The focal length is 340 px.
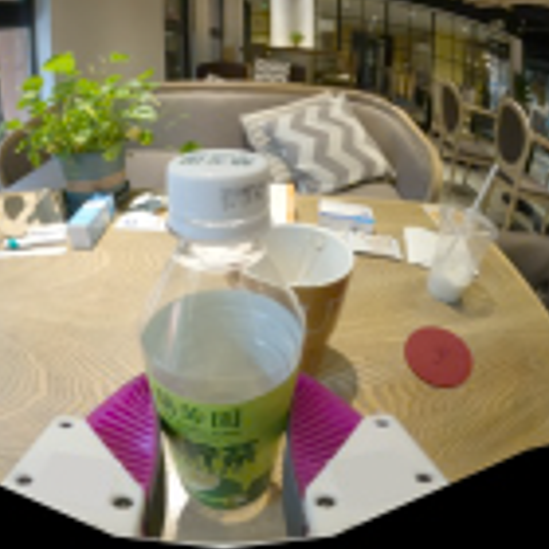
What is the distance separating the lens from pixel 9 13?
91.0 centimetres

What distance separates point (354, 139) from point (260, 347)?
130.0 centimetres

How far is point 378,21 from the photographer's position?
4.684m

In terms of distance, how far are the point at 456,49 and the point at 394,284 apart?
22.207 ft

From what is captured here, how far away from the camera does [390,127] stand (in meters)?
1.319

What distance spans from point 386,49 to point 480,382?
648.0 cm

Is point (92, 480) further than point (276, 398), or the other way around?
point (276, 398)

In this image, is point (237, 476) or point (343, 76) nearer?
point (237, 476)

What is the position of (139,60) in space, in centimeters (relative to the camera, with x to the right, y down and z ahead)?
(-111.6, -182.4, 234.9)

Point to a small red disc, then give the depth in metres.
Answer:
(441, 358), 0.342 metres

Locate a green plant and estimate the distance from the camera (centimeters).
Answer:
(72, 115), 44.4 centimeters

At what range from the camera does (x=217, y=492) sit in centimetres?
14.1

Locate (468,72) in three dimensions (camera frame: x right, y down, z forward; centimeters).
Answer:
(391.3, -362.1, 485.5)

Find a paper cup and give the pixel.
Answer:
[303,280]

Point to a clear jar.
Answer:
[217, 201]

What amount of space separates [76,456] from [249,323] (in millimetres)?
64

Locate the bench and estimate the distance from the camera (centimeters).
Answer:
(182, 103), 136.8 centimeters

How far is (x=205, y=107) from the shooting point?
4.531 feet

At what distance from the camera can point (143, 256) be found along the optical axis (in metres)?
0.459

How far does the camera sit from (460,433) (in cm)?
26.4

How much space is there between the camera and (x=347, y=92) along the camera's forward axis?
1398 millimetres

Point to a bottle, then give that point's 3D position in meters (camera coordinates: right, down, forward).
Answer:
(221, 390), at (-0.014, 0.033, 0.093)

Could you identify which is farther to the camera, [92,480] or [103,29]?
[103,29]
